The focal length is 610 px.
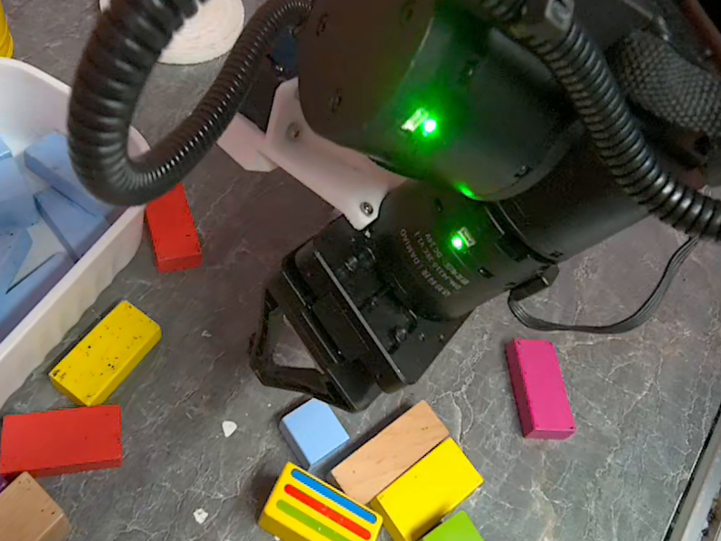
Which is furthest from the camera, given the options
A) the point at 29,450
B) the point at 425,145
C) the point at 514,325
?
the point at 514,325

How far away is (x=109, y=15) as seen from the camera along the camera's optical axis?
0.285 ft

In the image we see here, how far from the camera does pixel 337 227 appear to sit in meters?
0.24

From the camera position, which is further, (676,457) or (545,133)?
(676,457)

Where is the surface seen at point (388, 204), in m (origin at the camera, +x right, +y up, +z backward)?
(0.010, 0.024, -0.242)

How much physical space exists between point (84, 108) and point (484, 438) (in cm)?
34.4

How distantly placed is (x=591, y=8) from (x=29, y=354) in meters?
0.30

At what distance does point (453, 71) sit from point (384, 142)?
2.1 centimetres

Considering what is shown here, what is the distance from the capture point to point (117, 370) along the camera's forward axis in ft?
1.11

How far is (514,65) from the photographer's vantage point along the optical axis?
0.14m

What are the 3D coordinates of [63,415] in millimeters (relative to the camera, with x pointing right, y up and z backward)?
(-162, -74, -318)

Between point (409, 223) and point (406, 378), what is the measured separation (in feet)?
0.18

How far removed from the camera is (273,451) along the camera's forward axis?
352mm

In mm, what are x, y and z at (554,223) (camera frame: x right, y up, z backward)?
(60, 14, -197)

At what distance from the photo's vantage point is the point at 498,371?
421 mm

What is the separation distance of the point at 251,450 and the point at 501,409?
0.17 metres

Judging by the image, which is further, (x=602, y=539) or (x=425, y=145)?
(x=602, y=539)

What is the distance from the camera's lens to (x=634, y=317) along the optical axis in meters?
0.47

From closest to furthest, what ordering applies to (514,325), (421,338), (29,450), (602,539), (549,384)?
1. (421,338)
2. (29,450)
3. (602,539)
4. (549,384)
5. (514,325)

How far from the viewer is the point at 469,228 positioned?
216 mm

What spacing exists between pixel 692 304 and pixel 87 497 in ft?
1.48

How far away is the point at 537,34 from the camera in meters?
0.12

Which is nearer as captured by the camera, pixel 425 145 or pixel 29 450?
pixel 425 145
